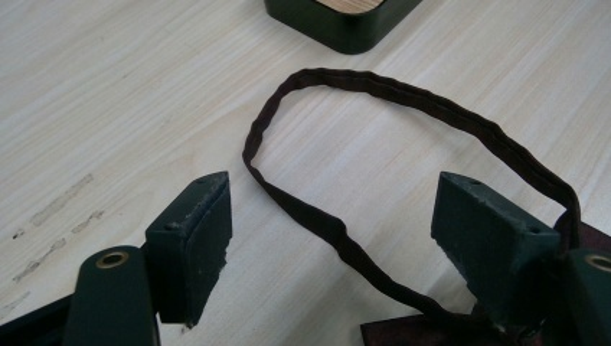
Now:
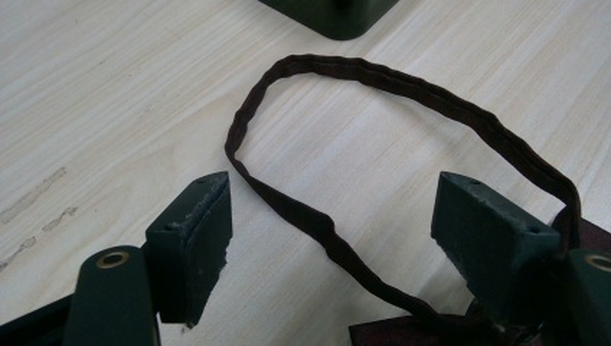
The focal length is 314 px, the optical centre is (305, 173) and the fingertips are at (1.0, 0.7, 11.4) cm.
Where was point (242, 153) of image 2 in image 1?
[258, 161]
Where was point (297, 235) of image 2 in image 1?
[310, 238]
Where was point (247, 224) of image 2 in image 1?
[263, 227]
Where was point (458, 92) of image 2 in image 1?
[463, 104]
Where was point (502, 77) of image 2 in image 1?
[505, 88]
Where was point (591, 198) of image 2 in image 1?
[593, 203]
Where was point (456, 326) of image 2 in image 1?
[464, 321]
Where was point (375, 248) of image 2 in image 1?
[385, 251]
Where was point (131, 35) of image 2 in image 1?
[153, 50]
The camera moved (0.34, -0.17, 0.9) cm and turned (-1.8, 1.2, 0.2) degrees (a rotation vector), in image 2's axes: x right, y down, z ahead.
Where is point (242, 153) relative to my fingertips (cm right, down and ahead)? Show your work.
Same point in image 1: (258, 161)
Lens distortion: small
With the camera's turn undone = (258, 161) rotated by (1.8, -1.2, -0.2) degrees = (251, 151)
Disparity in x = 251 - 242 = 9 px, too small to triangulate
Estimated depth ≈ 16.7 cm
Right of the camera = (x - centre x) · depth / focal length = (242 - 305) · 16.7 / 314 = -3.4 cm
Down from the camera = (y - centre y) · depth / focal length = (153 - 173) · 16.7 / 314 = -1.1 cm
Offset = (right, down, depth) - fingertips = (-3.4, -1.1, 16.7) - (1.0, 0.7, 11.4) = (-4.4, -1.8, 5.3) cm
Between the fingers? no
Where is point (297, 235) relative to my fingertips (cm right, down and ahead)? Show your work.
Same point in image 1: (310, 238)
Lens distortion: small
With the camera's turn undone = (310, 238) rotated by (1.8, -1.2, -0.2) degrees = (304, 228)
Disparity in x = 304 - 297 = 7 px, too small to triangulate
Estimated depth ≈ 14.6 cm
Right of the camera = (x - centre x) · depth / focal length = (297 - 305) · 14.6 / 314 = -0.4 cm
Down from the camera = (y - centre y) · depth / focal length = (235 - 173) · 14.6 / 314 = 2.9 cm
Offset = (right, down, depth) - fingertips = (-0.4, 2.9, 14.6) - (1.0, 0.7, 11.4) = (-1.4, 2.2, 3.2) cm
Between the fingers? no
